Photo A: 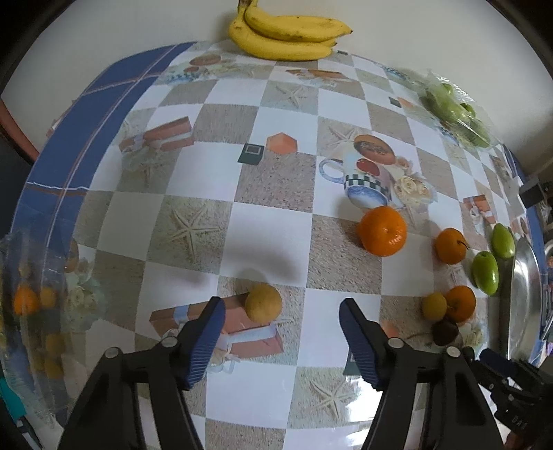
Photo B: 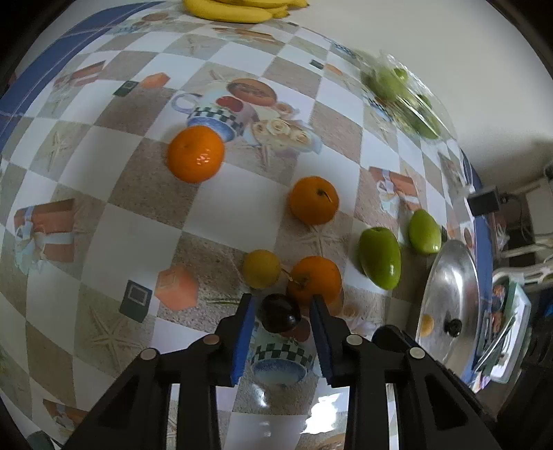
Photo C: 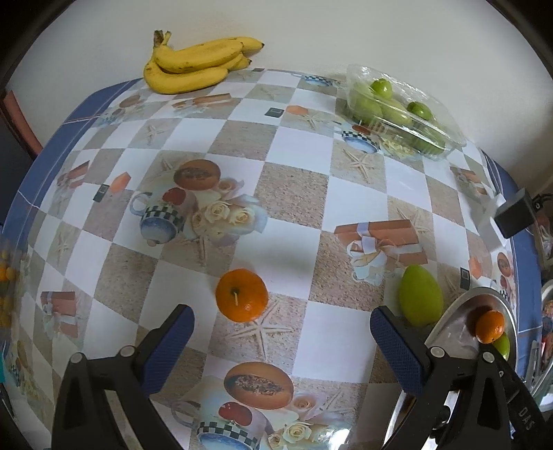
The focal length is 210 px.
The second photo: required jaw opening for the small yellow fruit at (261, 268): 1 inch
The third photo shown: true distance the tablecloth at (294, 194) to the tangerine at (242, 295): 4 inches
